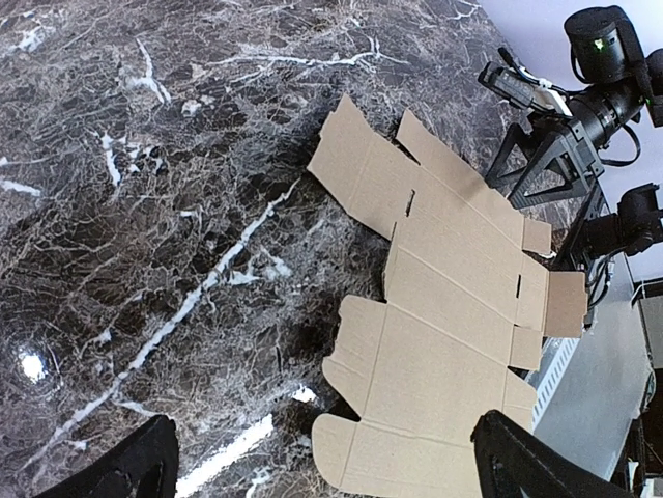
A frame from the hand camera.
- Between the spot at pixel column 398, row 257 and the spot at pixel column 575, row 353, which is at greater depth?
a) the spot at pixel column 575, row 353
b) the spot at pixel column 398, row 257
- a) the spot at pixel column 575, row 353
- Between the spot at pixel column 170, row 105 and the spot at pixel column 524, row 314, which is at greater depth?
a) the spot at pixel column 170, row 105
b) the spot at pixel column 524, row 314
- b) the spot at pixel column 524, row 314
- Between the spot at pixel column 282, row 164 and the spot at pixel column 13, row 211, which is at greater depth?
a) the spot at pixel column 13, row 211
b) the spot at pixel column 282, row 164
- b) the spot at pixel column 282, row 164
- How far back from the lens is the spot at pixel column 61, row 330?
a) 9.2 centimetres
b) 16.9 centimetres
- b) 16.9 centimetres
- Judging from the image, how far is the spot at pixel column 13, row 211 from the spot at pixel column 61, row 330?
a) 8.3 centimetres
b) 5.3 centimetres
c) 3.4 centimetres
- a) 8.3 centimetres
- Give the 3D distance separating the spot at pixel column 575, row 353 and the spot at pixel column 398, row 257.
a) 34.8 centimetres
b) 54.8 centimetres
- a) 34.8 centimetres
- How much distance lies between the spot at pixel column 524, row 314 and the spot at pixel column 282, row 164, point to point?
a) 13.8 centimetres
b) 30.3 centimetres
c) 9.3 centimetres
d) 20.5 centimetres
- b) 30.3 centimetres
